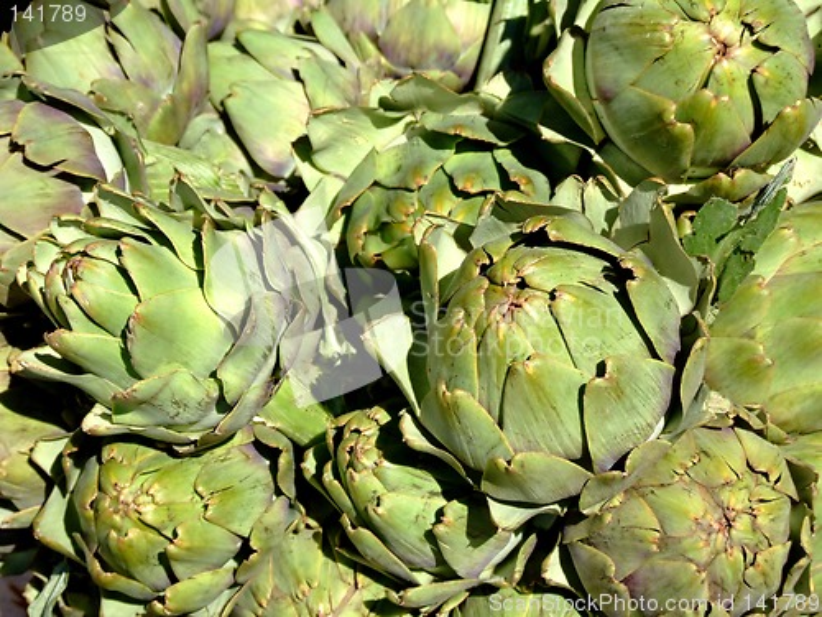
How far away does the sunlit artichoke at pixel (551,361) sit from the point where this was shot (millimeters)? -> 570 millimeters
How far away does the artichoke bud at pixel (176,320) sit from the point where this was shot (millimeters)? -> 611 millimeters
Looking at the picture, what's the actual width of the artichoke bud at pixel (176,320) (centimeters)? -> 8.6 centimeters
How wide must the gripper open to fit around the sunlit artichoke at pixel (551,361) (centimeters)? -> 9.7 centimeters
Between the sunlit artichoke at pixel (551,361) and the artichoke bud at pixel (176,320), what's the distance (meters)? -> 0.142 meters
